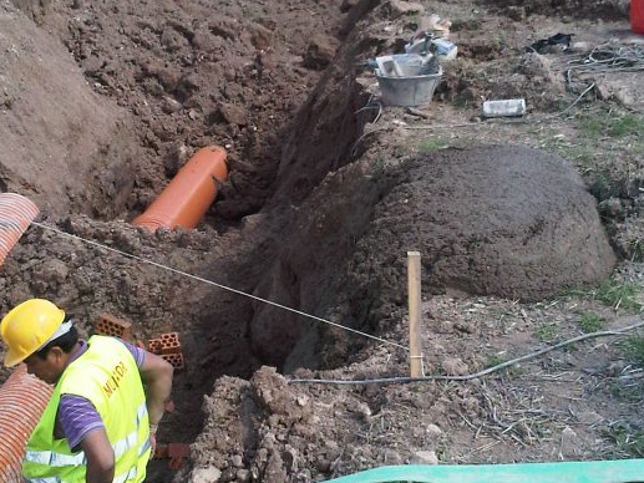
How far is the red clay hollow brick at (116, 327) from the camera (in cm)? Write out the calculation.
Opposite edges: (95, 322), (131, 331)
True span: about 28.9 cm
Span in the image = sqrt((131 - 95)^2 + (331 - 322)^2) = 37 px
Focal length: about 800 px
Distance = focal length * true span / span in the image = 800 * 28.9 / 37 = 624.9 cm
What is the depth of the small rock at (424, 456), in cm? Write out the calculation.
Opposite edges: (410, 456), (438, 458)
True span: about 11.1 cm
Span in the image = sqrt((438 - 410)^2 + (458 - 456)^2) = 28 px
Distance = focal length * true span / span in the image = 800 * 11.1 / 28 = 317.1 cm
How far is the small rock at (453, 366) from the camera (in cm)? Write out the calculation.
Opposite edges: (441, 365), (468, 367)
True span: about 12.7 cm
Span in the image = sqrt((468 - 441)^2 + (367 - 365)^2) = 27 px
Distance = focal length * true span / span in the image = 800 * 12.7 / 27 = 376.3 cm
